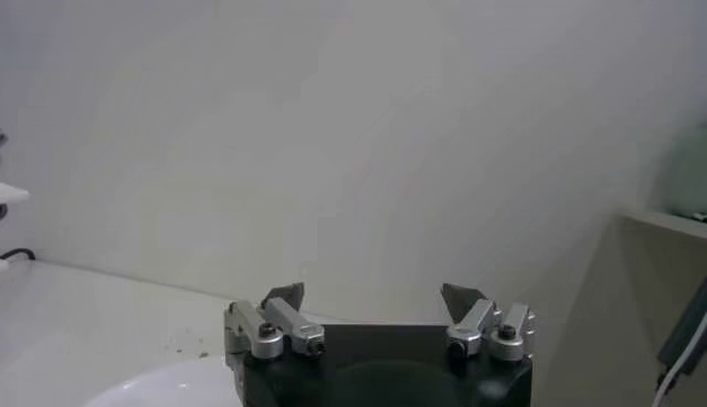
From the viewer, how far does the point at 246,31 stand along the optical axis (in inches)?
20.31

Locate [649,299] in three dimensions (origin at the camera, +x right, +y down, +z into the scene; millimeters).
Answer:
(484, 156, 595)

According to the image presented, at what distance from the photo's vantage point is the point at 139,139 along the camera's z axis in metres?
0.545

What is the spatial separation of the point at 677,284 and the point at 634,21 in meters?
0.422

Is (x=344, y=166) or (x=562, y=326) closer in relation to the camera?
(x=344, y=166)

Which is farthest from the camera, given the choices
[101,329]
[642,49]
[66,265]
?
[66,265]

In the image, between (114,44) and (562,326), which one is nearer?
(114,44)

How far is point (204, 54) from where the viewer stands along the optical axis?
52.3cm

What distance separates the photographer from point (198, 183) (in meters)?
0.557

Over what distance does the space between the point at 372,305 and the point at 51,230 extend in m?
0.526

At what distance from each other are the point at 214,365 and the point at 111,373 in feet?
0.347

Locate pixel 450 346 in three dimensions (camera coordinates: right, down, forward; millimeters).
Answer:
(38, 57, 146)

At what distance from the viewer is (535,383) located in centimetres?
63.0

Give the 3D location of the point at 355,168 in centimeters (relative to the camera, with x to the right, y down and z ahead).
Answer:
(-0.4, -5.5, 55.4)

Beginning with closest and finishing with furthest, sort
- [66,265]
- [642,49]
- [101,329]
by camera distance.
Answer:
[101,329] < [642,49] < [66,265]

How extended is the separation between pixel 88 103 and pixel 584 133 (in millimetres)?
749

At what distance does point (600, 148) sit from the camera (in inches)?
21.62

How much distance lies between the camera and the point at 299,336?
139 mm

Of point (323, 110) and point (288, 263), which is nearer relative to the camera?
point (323, 110)

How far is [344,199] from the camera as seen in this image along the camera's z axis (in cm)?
56.3

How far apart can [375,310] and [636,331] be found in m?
0.446

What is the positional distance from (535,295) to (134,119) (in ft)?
2.270

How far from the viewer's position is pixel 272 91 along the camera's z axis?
1.744ft
